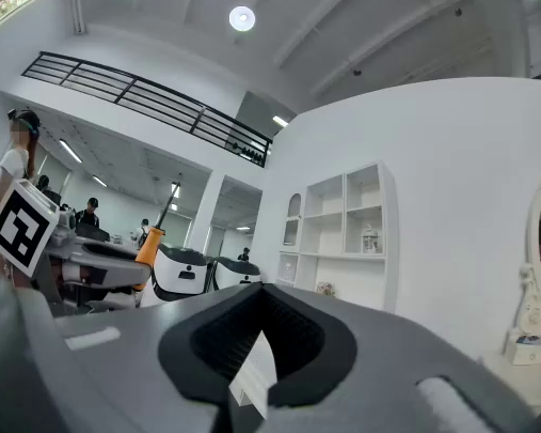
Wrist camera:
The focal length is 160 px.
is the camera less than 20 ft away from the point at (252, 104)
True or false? true
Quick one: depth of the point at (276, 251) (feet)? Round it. 6
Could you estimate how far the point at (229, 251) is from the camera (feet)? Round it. 21
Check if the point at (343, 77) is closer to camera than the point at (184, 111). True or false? false
